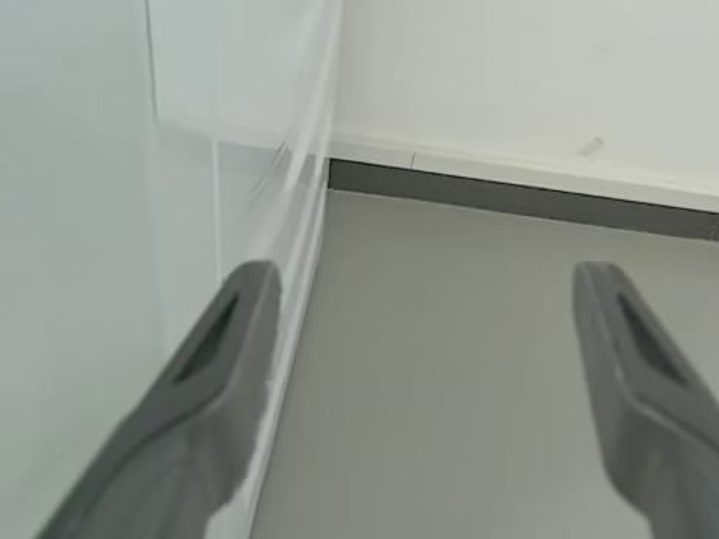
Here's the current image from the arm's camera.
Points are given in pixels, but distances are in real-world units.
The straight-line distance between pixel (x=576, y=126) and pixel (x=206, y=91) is 0.666 meters.
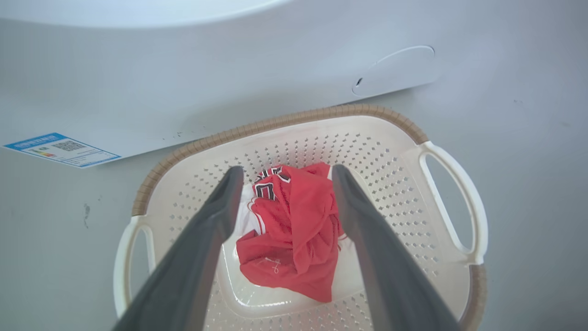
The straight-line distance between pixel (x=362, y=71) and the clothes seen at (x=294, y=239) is 0.228 meters.
